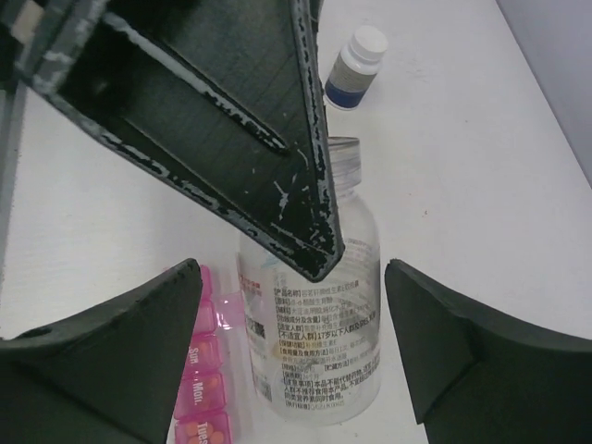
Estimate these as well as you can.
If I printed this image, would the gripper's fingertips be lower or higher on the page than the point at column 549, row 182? lower
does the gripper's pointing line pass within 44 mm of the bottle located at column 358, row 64 nope
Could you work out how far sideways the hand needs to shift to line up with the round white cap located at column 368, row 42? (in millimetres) 77 mm right
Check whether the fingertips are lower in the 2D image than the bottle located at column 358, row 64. yep
